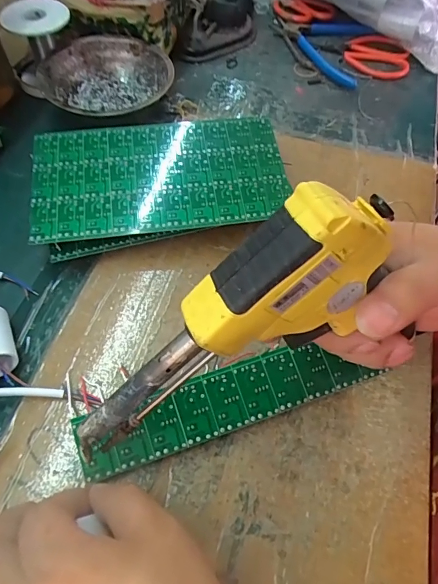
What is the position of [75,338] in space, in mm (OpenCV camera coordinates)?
(-102, 33, 301)

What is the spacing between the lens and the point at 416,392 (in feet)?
0.950

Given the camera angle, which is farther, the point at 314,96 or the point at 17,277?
the point at 314,96

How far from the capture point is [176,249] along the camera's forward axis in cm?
34.6

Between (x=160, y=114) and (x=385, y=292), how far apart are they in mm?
331

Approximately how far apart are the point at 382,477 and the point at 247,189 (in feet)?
0.744

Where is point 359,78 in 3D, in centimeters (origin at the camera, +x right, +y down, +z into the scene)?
(15.7, -23.8, 47.4)

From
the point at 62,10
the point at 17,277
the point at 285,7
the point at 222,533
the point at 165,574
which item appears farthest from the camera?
the point at 285,7

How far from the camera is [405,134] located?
0.430 metres

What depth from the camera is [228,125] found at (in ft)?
1.220

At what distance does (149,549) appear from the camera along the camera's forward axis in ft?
0.601

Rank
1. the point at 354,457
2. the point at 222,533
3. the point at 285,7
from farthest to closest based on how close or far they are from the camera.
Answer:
the point at 285,7
the point at 354,457
the point at 222,533

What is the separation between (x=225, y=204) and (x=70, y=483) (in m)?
0.222

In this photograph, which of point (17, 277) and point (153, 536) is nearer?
point (153, 536)

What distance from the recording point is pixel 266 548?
239 millimetres

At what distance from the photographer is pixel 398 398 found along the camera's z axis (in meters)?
0.287

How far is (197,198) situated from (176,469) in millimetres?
199

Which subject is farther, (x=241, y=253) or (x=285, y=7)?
(x=285, y=7)

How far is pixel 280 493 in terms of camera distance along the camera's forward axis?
0.254 metres

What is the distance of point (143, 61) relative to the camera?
1.454ft

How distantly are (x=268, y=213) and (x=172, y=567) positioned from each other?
24.1 cm

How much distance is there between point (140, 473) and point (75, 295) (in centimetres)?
14.1

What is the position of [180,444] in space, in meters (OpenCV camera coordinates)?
(-0.023, 0.092, 0.257)
